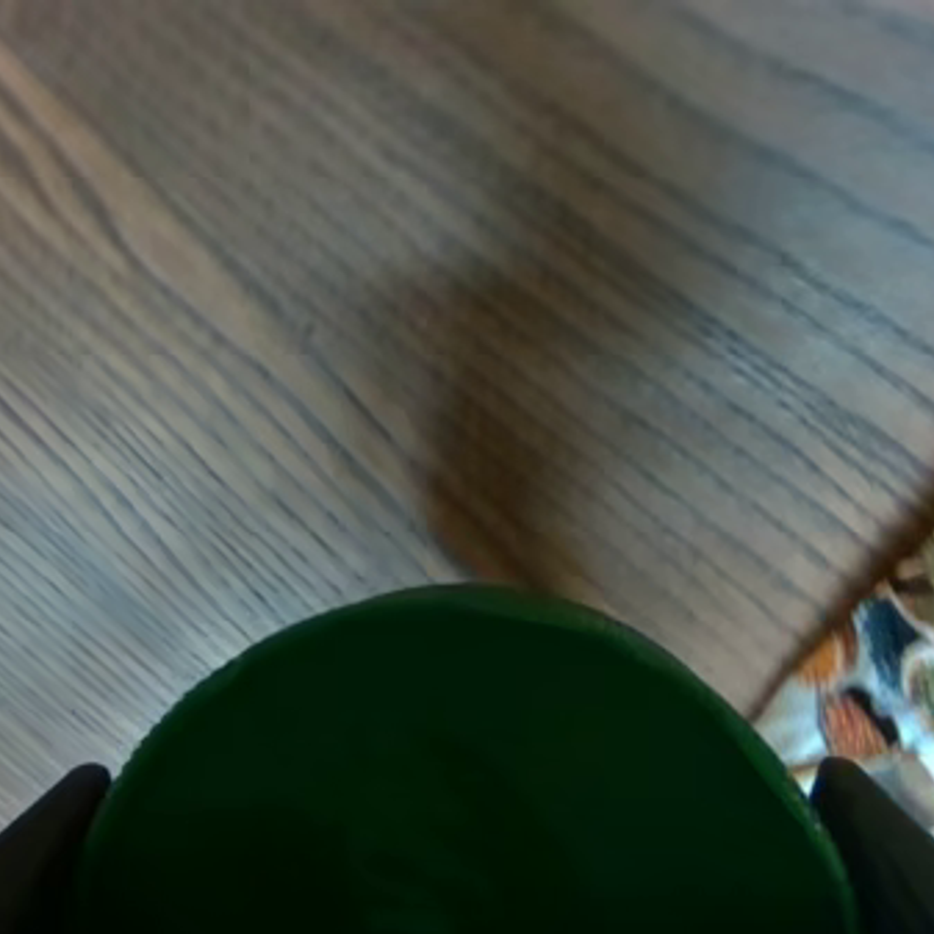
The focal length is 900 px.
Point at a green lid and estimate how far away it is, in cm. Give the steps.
Pixel: (455, 805)
Edge pixels: (112, 791), (796, 791)
Apparent span = 796 − 112 = 684 px
Actual span ≈ 5.6 cm
Distance = focal length × actual span ÷ apparent span = 900 × 5.6 ÷ 684 = 7.4 cm
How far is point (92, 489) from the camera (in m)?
0.191
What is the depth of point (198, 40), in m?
0.160
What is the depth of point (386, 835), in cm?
7.3
